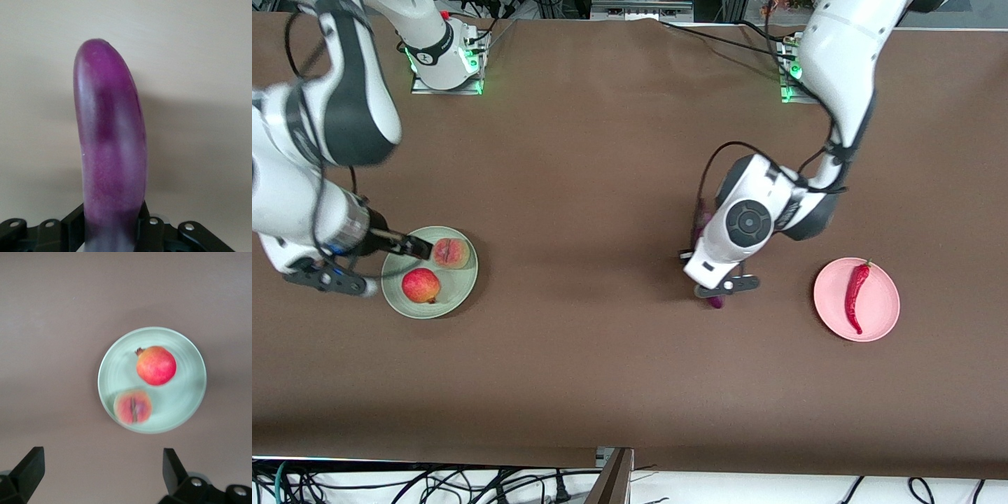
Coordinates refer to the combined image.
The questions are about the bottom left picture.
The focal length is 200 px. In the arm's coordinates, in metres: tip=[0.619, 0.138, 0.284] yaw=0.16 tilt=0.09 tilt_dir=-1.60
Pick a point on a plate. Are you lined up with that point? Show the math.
Plate: at (189, 393)
Where the gripper would land: (114, 380)
Offset right in the image ≈ 0.161 m
Offset up in the image ≈ -0.030 m
Image right, in the arm's axes = (cos(yaw), sin(yaw)) = (cos(0.16), sin(0.16)) = (0.987, 0.159)
Image up, in the arm's axes = (-sin(yaw), cos(yaw)) = (-0.159, 0.987)
Move = offset right × image right + offset up × image up = 0.161 × (0.987, 0.159) + (-0.030) × (-0.159, 0.987) = (0.164, -0.004) m
New position = tip + move = (0.619, 0.138) + (0.164, -0.004) = (0.783, 0.134) m
Distance to move = √(0.164² + (-0.004)²) = 0.164 m
Lined up (within 0.02 m)? 0.164 ≥ 0.02, so no
